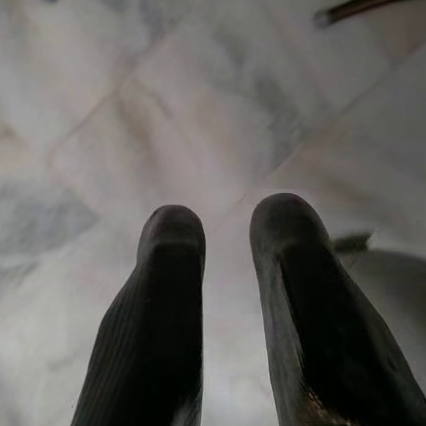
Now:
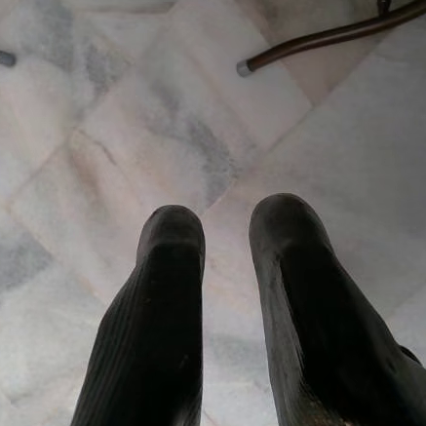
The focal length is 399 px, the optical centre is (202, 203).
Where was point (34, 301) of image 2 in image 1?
[77, 264]
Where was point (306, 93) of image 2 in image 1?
[387, 51]
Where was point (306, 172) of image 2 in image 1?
[381, 137]
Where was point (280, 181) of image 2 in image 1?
[352, 147]
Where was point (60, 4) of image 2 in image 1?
out of view
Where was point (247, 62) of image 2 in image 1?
[326, 13]
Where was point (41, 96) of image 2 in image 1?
[87, 38]
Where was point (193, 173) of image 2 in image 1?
[258, 132]
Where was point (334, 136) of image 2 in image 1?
[414, 101]
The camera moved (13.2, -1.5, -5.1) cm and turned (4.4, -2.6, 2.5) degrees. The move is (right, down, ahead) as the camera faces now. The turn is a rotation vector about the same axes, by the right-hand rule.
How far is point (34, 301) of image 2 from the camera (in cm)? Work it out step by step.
Match in image 1: (77, 264)
Lens distortion: small
With the camera's turn undone = (77, 264) rotated by (-4.4, 2.6, -2.5) degrees = (98, 300)
Shift in x = 98 - 34 = 64 px
Pixels from centre = 98 - 202 = -104 px
Depth = (focal length * move right - pixels from centre * move ahead) / shift = (399 * 13.2 - (-104) * (-5.1)) / 64 = (5266.8 - 530.4) / 64 = 4736.4 / 64 = 74.0 cm
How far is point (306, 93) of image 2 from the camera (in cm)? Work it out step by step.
Match in image 1: (387, 51)
Lens distortion: small
With the camera's turn undone = (387, 51) rotated by (-4.4, 2.6, -2.5) degrees = (398, 74)
Shift in x = 398 - 306 = 92 px
Pixels from centre = 398 - 202 = 196 px
Depth = (focal length * move right - pixels from centre * move ahead) / shift = (399 * 13.2 - 196 * (-5.1)) / 92 = (5266.8 - (-999.6)) / 92 = 6266.4 / 92 = 68.1 cm
